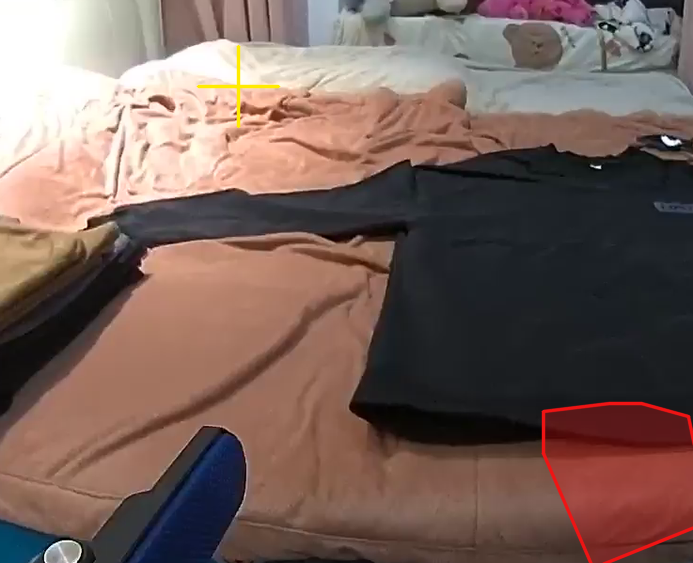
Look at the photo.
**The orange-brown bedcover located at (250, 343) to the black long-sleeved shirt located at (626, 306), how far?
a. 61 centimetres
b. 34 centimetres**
b

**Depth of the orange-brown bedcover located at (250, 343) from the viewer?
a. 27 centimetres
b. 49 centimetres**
b

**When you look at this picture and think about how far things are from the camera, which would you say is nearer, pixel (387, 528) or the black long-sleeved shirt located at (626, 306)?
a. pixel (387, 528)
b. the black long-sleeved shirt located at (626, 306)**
a

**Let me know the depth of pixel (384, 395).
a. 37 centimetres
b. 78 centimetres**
a

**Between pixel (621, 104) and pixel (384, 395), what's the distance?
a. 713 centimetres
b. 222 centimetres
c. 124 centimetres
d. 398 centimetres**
c

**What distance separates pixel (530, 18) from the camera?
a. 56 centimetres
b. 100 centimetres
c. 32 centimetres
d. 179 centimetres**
d

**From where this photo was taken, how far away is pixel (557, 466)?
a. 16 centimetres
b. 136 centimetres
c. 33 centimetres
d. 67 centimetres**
c

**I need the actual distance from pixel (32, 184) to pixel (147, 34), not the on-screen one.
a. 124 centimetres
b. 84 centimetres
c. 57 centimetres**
a

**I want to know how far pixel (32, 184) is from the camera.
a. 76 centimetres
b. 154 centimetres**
a

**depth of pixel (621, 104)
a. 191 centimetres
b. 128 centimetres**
b

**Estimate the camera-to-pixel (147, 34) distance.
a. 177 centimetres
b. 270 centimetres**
a

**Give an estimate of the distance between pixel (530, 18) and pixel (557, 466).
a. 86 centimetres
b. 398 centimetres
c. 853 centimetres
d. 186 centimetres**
d

